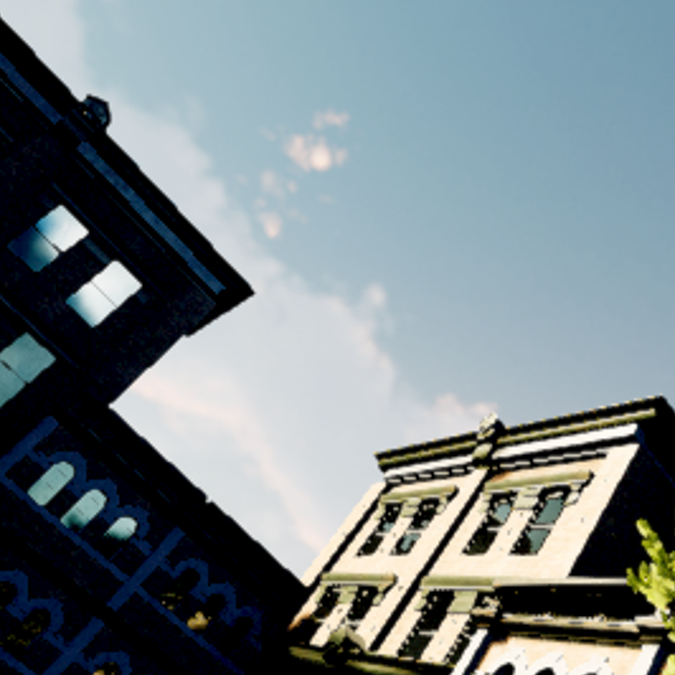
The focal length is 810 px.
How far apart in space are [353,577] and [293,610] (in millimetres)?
2194

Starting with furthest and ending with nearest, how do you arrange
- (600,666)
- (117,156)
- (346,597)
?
(117,156) > (346,597) > (600,666)

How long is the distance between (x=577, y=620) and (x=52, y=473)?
13.4 metres

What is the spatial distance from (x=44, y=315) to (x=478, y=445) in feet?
37.5

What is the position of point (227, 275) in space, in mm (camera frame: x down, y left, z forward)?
(-1575, 2888, 24079)

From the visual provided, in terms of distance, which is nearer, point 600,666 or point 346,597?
point 600,666

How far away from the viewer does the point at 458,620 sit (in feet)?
54.7

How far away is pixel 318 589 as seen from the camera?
904 inches

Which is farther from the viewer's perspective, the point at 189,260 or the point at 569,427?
the point at 189,260

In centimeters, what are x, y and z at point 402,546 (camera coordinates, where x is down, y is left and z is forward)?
(574, -179, 2154)

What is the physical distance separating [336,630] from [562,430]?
23.3 ft

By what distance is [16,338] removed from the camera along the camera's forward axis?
21.7 metres

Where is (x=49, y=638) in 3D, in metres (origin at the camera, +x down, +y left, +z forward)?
(7.03, 6.45, 19.55)

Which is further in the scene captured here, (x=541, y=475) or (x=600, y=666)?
(x=541, y=475)

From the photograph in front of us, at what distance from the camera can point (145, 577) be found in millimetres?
20689

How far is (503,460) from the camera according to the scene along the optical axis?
20654mm

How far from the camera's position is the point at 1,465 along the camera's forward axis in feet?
65.4

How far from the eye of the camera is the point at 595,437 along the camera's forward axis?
17833mm

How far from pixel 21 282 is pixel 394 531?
11307 mm

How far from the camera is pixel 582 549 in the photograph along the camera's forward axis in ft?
49.3

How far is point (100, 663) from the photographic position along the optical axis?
65.2ft

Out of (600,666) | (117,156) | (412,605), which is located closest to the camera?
(600,666)

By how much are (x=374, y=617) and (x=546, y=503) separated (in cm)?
496
